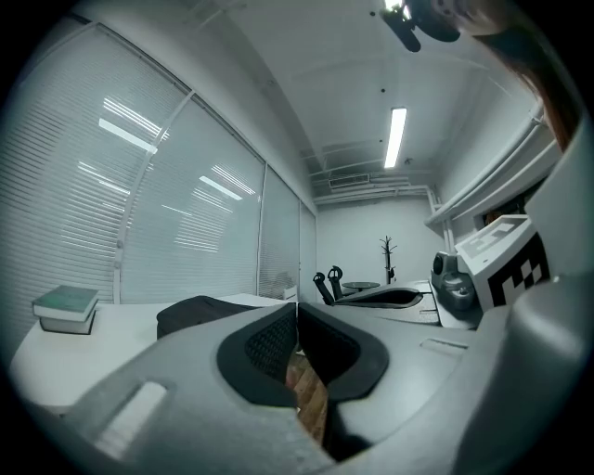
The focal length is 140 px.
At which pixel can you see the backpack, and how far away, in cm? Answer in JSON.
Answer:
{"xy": [200, 314], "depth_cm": 39.4}

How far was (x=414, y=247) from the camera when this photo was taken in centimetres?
263.0

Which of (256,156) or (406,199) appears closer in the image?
(256,156)

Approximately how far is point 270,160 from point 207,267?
152.6 centimetres

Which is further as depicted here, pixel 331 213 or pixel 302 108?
pixel 331 213

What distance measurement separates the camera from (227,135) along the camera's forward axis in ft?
3.590

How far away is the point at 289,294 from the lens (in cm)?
174.9

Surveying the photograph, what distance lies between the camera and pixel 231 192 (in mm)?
1138

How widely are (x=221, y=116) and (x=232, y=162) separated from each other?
47.6cm

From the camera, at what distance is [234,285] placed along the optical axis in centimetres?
107.2

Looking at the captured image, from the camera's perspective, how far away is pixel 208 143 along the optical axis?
903mm

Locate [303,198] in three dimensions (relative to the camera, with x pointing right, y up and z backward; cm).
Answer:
(14.5, 70.7, -274.3)

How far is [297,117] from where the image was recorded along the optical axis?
1.949 metres

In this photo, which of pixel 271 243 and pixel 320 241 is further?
pixel 320 241

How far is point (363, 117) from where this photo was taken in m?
1.807

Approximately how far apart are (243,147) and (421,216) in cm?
391.1

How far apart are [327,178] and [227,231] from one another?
9.766ft

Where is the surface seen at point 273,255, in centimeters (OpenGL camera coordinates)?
(-26.6, -25.3, -163.8)
